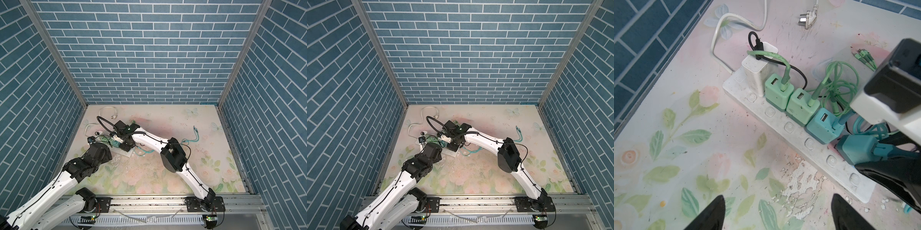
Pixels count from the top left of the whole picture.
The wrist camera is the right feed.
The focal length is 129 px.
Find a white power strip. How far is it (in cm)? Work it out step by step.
Position in the image: (777, 127)
Edges: (730, 76), (871, 199)
Apparent size = √((871 − 730)² + (199 − 76)²) = 187 px
Real size ≈ 30.4 cm
Distance from the camera = focal length × real size ÷ apparent size = 129 × 30.4 ÷ 187 = 21.0 cm
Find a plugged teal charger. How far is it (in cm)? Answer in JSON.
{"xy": [823, 125], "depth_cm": 17.7}
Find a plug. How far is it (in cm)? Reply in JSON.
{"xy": [857, 148], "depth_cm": 16.1}
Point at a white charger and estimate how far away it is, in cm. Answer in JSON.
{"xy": [757, 67], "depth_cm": 18.9}
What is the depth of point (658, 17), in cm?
29.3
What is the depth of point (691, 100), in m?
0.260
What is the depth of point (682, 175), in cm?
21.9
